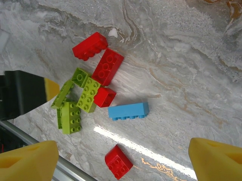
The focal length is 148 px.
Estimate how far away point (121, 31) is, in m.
0.28
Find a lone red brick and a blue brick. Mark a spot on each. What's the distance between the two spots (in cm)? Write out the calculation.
Lone red brick: at (118, 162), depth: about 25.4 cm
Blue brick: at (128, 111), depth: about 23.9 cm
Difference in the image plane: about 9.2 cm
Depth difference = 25.4 - 23.9 = 1.5 cm
Straight-line distance = sqrt(difference in the image plane^2 + depth difference^2) = sqrt(9.2^2 + 1.5^2) = 9.3 cm
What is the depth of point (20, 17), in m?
0.41
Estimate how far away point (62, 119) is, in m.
0.29
